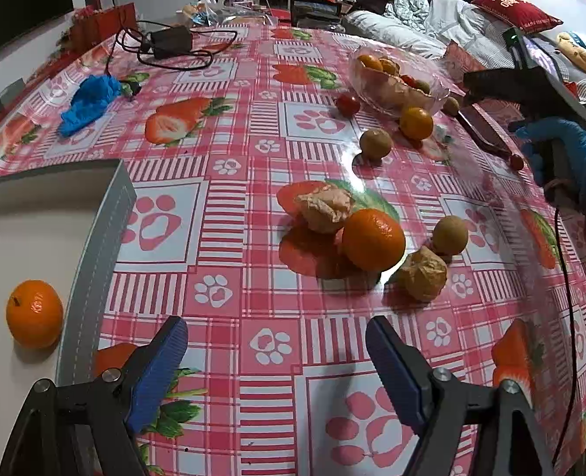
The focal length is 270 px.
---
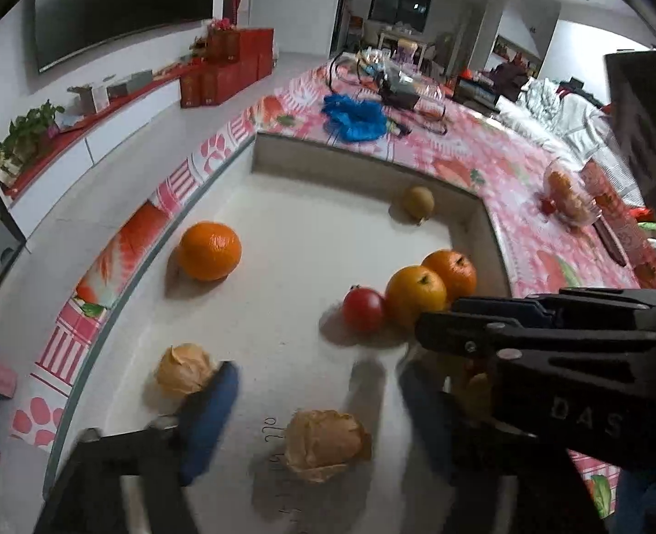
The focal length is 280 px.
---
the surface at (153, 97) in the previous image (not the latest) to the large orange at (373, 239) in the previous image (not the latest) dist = 0.27 metres
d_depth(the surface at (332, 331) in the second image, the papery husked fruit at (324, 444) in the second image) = 0.06 metres
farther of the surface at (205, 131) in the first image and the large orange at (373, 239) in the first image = the surface at (205, 131) in the first image
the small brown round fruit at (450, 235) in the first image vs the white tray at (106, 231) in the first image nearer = the white tray
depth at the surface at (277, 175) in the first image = 0.18 metres
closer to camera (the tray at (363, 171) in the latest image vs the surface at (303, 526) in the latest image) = the surface at (303, 526) in the latest image
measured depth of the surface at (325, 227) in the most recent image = 0.20 metres
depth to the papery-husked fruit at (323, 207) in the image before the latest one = 0.14 metres
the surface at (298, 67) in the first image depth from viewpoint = 0.31 metres
